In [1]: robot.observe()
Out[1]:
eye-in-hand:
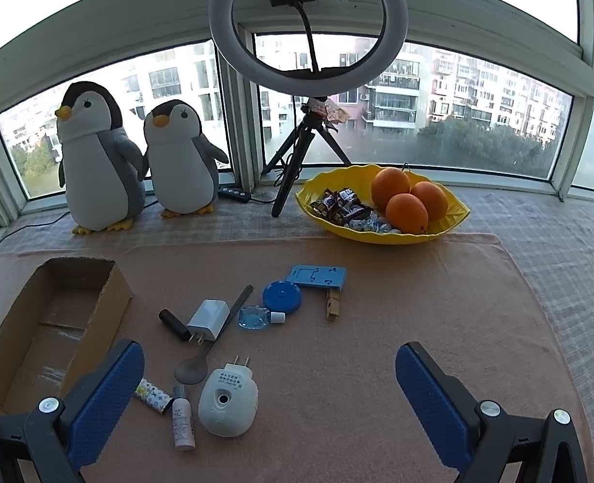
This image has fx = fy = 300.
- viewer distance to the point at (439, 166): 648 mm
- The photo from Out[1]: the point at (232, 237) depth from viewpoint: 494 mm
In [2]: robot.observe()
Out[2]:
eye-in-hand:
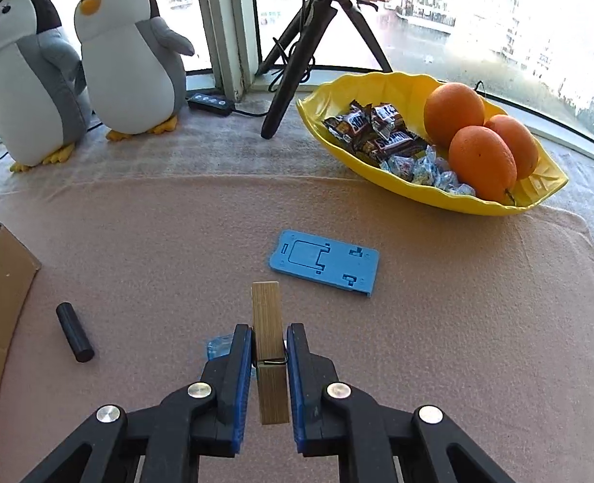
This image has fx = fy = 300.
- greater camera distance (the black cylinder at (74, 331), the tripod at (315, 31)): the tripod
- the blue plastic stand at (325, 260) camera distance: 219 mm
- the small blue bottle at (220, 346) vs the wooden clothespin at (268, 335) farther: the small blue bottle
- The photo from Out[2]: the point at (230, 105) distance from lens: 345 mm
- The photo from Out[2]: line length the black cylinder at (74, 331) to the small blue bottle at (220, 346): 118 mm
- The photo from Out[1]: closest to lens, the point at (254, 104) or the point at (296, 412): the point at (296, 412)
